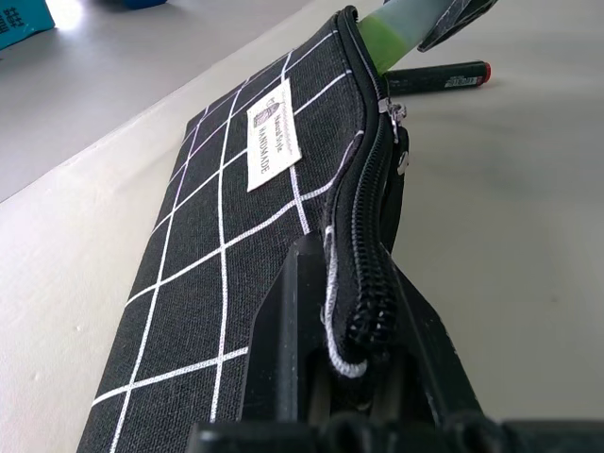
lens-to-spot at pixel <295, 20> distance (meters):
0.441
lens-to-spot at pixel <43, 310> distance (meters):
0.163
lens-to-spot at pixel <385, 382> distance (meters):
0.062
